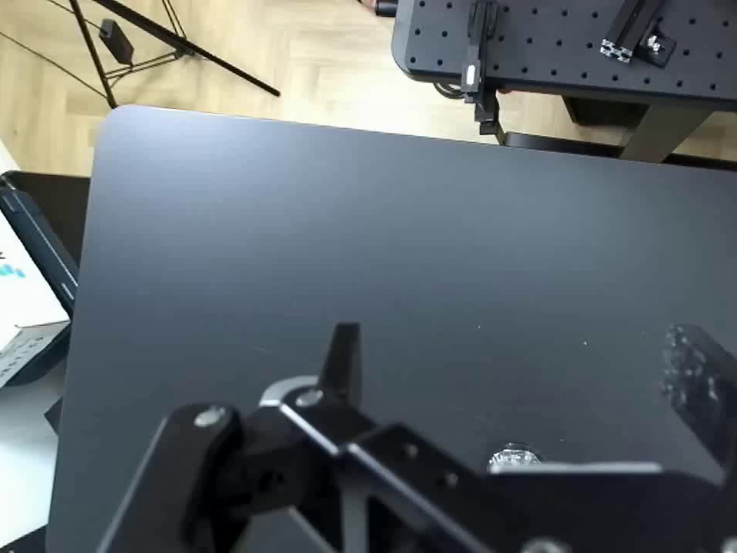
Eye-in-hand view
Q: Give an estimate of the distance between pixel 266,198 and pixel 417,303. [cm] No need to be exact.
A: roughly 24 cm
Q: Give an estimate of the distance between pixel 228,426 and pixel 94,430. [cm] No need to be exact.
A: roughly 84 cm
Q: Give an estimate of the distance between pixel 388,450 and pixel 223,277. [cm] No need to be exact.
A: roughly 70 cm
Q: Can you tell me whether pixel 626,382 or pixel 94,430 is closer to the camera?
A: pixel 626,382
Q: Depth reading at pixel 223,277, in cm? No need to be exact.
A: roughly 77 cm
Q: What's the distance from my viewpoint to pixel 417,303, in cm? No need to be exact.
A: roughly 68 cm
